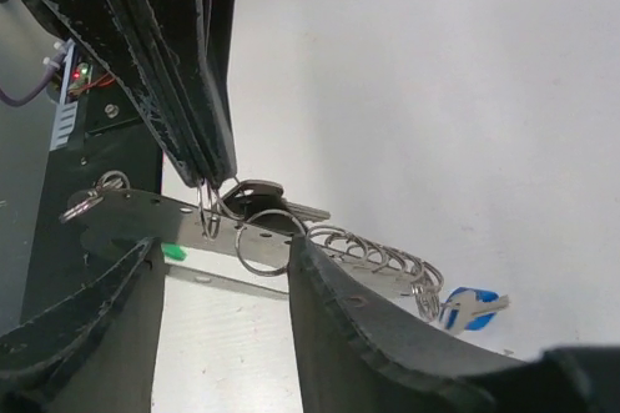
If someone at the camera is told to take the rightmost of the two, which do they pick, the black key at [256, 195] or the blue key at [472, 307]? the blue key
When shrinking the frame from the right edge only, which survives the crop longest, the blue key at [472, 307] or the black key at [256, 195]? the black key
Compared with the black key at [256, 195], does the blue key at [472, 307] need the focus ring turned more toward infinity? yes
